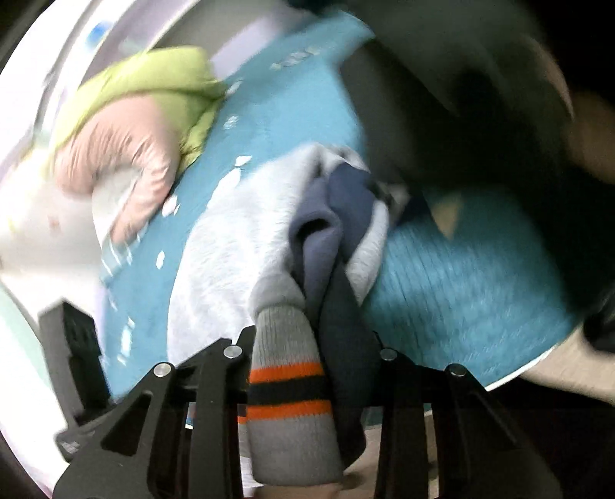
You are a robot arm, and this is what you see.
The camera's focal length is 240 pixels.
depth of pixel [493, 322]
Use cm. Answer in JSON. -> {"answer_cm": 12.7}
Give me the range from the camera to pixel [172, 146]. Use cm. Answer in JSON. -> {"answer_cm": 50.1}
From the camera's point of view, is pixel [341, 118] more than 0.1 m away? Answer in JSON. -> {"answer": true}
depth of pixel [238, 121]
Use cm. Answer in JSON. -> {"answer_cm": 48.5}
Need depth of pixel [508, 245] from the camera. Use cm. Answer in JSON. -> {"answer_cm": 13.1}
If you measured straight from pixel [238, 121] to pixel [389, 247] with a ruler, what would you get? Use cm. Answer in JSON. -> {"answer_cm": 47.8}
